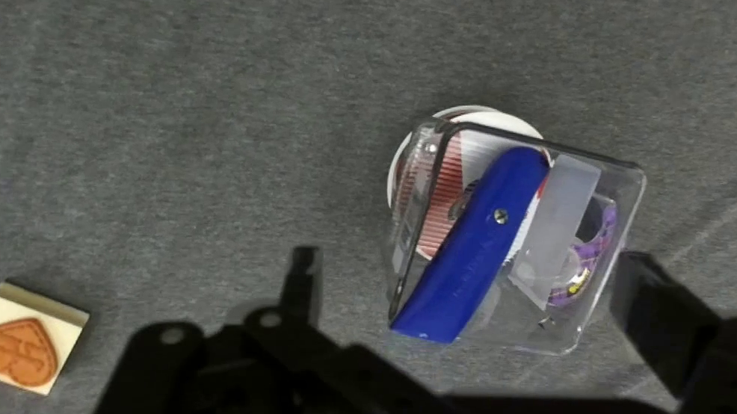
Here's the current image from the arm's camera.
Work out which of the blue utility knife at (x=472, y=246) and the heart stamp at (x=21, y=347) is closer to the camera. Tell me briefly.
Pretty sure it's the blue utility knife.
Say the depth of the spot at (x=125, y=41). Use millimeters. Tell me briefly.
The spot at (x=125, y=41) sits about 288 mm away.
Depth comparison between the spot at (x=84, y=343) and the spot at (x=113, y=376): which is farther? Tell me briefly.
The spot at (x=84, y=343), it's more distant.
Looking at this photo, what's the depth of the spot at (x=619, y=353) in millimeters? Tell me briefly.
Approximately 421 mm.
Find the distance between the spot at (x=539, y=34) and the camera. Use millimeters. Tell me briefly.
Somewhere near 326 mm.
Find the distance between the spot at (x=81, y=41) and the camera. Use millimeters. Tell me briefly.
I'd say 284 mm.
